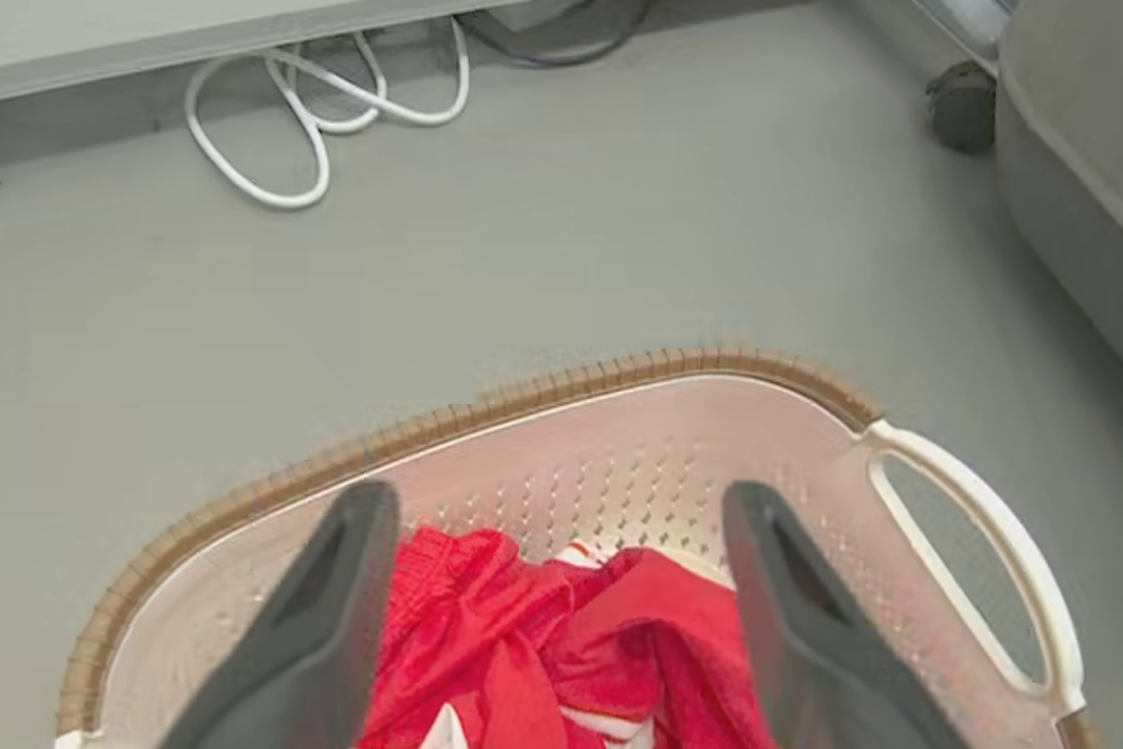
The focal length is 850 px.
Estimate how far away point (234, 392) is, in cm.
47.1
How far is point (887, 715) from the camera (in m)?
0.068
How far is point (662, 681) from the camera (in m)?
0.309
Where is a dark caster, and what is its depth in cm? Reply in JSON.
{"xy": [961, 105], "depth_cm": 61.3}
